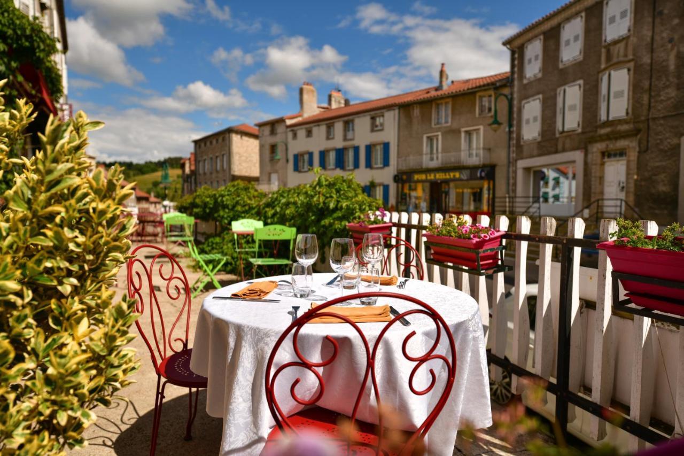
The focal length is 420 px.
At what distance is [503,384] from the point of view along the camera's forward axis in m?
3.01

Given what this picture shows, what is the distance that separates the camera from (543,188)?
65.3 feet

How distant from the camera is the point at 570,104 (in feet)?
52.7

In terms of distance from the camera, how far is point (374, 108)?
26.1 metres

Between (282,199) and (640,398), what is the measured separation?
5718 millimetres

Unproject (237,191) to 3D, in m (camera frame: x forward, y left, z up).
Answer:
(9.21, 2.31, 0.82)

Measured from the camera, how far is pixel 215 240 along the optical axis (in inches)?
352

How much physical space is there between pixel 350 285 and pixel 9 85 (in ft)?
25.5

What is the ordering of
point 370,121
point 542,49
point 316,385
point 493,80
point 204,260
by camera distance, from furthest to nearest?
point 370,121 → point 493,80 → point 542,49 → point 204,260 → point 316,385

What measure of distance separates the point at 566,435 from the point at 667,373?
0.73 m

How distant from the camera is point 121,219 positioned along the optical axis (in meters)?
1.22

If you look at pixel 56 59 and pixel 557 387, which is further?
pixel 56 59

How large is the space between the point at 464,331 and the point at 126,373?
1316 millimetres

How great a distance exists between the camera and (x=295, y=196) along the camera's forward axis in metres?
6.41

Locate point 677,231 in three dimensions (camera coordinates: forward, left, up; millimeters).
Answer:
(1725, -1390, -16)

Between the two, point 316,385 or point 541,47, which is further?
point 541,47

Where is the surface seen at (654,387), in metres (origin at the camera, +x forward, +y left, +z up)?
(2.05, -1.54, -0.79)

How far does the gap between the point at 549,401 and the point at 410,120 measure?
2370 cm

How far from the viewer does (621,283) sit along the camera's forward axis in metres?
1.86

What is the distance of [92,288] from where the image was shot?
1130 millimetres

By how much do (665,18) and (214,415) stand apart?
1677 centimetres

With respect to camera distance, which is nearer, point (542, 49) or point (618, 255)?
point (618, 255)

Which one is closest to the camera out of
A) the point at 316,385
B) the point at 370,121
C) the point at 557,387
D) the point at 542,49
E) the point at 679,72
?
the point at 316,385
